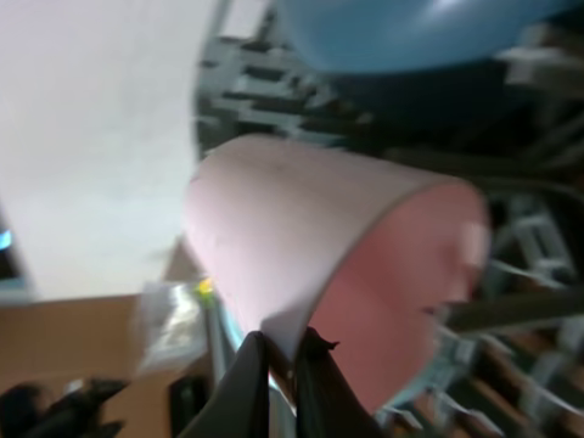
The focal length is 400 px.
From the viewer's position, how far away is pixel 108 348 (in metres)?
1.171

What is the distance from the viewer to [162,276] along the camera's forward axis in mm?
1160

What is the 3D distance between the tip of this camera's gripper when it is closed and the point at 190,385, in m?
0.805

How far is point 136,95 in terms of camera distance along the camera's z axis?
20.78 inches

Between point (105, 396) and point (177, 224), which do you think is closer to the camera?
point (105, 396)

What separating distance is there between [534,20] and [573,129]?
2.82 inches

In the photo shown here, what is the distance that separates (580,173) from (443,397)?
131mm

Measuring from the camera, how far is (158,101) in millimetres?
545

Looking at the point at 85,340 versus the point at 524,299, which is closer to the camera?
the point at 524,299

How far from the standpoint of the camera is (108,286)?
46.13 inches

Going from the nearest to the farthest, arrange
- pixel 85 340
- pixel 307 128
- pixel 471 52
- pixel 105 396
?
pixel 471 52 → pixel 307 128 → pixel 105 396 → pixel 85 340

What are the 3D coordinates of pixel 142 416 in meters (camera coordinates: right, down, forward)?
(-0.391, 0.519, 1.014)

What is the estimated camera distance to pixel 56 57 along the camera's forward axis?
1.488ft

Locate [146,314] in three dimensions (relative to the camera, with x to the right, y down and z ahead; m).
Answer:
(-0.303, 0.199, 0.808)

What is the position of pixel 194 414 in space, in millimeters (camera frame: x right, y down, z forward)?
(-196, 390, 779)

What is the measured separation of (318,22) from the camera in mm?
164

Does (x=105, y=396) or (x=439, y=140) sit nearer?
(x=439, y=140)

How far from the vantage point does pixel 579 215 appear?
0.157 m

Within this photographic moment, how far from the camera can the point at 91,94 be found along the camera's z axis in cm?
51.1

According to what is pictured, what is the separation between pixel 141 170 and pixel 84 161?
93 mm

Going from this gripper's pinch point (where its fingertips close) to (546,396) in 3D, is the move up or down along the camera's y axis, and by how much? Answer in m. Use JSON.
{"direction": "down", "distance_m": 0.035}

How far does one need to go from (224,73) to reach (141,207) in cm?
50.8

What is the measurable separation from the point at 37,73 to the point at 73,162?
0.189 meters

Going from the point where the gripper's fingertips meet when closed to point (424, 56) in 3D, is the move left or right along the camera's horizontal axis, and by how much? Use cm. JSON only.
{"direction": "right", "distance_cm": 4.6}

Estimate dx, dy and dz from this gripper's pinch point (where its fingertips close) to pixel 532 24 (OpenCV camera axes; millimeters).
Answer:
(67, -85, 9)

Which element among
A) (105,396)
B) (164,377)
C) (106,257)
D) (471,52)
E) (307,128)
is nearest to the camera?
(471,52)

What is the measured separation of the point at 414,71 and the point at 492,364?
15.1cm
